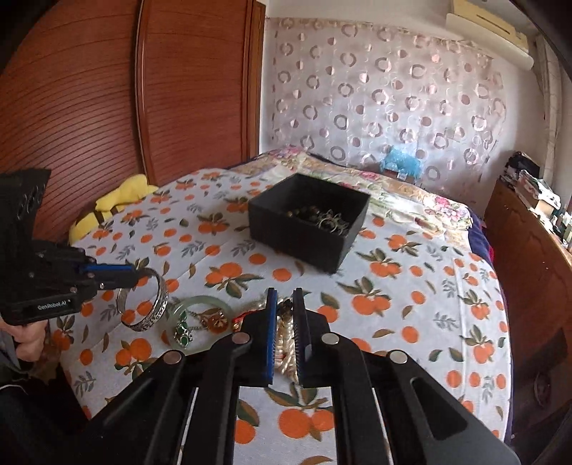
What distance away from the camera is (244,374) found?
0.230ft

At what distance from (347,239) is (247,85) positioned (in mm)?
1311

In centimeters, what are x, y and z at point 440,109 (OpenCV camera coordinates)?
(133.4, -112.7, 126.6)

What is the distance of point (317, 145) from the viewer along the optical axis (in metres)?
2.046

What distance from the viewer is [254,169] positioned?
116.4 cm

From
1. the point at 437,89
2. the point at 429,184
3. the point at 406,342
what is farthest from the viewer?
the point at 429,184

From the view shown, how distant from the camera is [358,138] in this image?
71.59 inches

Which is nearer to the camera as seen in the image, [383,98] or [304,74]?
[383,98]

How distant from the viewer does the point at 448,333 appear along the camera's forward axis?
183mm

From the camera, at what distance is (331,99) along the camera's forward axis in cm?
171.1

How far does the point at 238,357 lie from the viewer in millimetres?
74

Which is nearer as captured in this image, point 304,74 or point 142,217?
point 142,217

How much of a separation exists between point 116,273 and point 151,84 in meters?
0.902

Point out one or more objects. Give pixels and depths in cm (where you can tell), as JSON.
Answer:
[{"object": "yellow cushion", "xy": [122, 195], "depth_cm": 53.7}, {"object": "pale jade bangle", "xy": [200, 299]}, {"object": "pearl necklace", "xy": [286, 343]}, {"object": "silver bangle", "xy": [159, 304]}, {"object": "wooden panel", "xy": [89, 107]}, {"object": "open black box", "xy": [307, 229], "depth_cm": 23.8}]

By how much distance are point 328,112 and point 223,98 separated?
1175mm

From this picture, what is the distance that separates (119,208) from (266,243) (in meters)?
0.569

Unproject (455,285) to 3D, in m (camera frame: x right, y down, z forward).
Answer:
(0.243, 0.063, 0.239)

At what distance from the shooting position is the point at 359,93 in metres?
1.561
